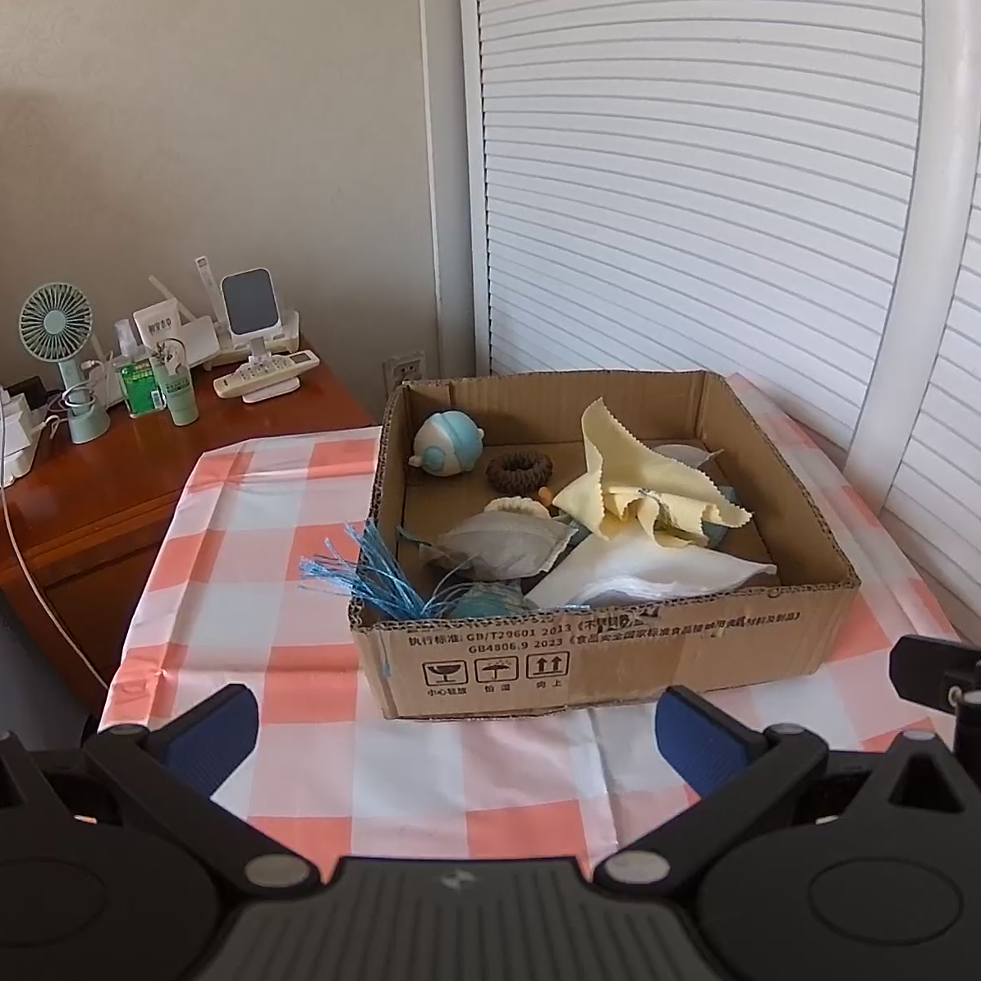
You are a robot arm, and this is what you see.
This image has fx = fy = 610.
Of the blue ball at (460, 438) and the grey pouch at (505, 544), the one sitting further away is the blue ball.
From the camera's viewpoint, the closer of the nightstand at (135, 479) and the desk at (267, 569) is the desk.
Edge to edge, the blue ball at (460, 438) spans 48 millimetres.
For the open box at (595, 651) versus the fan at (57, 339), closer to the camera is the open box.
